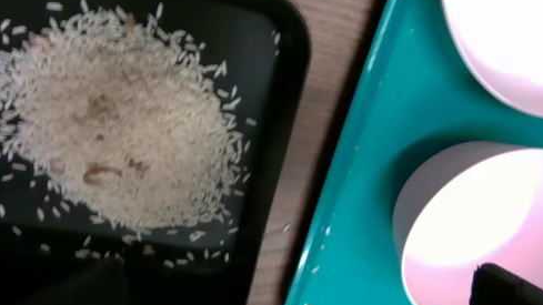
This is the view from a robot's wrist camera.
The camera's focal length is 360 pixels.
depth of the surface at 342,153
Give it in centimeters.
20.6

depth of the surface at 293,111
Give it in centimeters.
16.9

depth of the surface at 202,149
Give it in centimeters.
20.5

